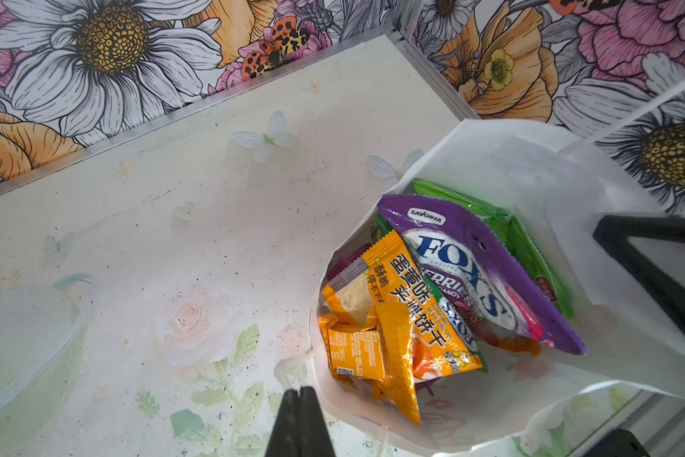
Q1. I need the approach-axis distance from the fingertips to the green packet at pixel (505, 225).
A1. 6.9 inches

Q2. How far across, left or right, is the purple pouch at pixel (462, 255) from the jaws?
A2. right by 4.4 inches

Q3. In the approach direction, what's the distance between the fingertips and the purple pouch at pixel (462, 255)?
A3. 4.4 inches

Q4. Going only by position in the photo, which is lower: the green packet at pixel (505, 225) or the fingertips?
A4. the fingertips

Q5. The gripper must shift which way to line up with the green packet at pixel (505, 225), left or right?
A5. right

